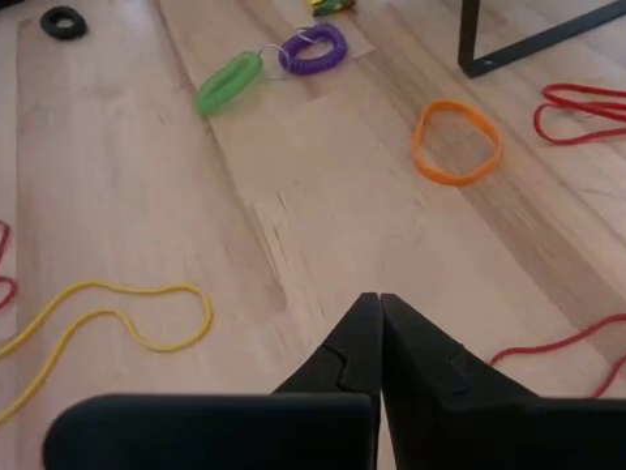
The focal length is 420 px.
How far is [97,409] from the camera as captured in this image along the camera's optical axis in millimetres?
35

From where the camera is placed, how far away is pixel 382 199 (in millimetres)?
237

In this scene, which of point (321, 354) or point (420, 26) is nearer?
point (321, 354)

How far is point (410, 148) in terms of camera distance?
9.99 inches

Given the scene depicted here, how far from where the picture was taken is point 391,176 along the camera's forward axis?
24.4 cm

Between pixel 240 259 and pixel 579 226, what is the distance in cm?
17.8

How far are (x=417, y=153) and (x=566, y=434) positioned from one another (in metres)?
0.229

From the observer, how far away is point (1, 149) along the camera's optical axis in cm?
33.3

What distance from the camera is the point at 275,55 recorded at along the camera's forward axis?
333 millimetres

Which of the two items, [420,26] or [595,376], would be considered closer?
[595,376]

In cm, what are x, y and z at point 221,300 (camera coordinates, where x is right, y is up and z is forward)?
(-4.7, -3.4, 22.2)

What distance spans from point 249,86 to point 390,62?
0.345 ft

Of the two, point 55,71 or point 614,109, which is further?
point 55,71

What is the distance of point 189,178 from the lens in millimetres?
277

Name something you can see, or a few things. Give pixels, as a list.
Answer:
- yellow band (64, 342)

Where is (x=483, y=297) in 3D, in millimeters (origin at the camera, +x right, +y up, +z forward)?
(81, -29, 194)

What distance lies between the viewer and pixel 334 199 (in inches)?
9.60

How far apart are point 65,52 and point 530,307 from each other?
1.422ft
